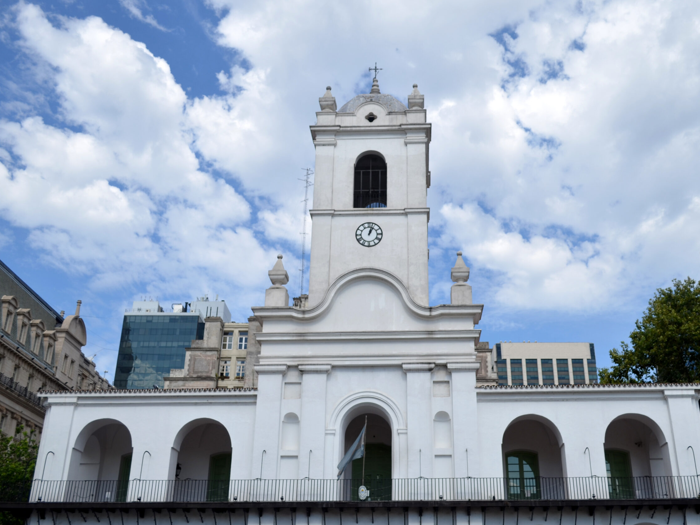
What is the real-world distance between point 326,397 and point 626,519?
11765 mm

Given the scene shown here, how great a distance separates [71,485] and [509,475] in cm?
1738

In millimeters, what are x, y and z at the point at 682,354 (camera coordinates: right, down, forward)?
(16192, 4496, 35096)

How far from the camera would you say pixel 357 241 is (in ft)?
104

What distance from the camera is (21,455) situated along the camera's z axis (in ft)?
104

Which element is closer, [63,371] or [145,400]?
[145,400]

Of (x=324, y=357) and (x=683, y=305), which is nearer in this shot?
(x=324, y=357)

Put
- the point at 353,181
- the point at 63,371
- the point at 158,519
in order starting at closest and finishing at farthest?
the point at 158,519 → the point at 353,181 → the point at 63,371

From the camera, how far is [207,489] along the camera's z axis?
3038 cm

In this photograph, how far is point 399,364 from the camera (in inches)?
1129

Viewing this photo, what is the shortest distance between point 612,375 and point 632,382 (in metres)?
1.12

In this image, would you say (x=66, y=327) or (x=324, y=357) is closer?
(x=324, y=357)

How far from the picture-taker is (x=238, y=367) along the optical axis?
73.7 m

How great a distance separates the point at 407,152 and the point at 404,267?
573 cm

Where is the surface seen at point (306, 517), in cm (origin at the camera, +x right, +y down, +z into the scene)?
(-155, 913, 2606)

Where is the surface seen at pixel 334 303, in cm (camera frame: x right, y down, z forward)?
(-64, 169, 2987)

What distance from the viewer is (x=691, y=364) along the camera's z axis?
35024mm

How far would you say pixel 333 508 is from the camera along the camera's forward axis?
26.0 m

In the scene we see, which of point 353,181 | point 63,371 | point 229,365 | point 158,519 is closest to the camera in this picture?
point 158,519

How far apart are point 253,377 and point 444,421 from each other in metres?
23.4

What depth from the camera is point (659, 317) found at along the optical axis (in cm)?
3534

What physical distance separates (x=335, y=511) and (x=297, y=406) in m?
4.37

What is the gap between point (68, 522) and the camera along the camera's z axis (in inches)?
1068
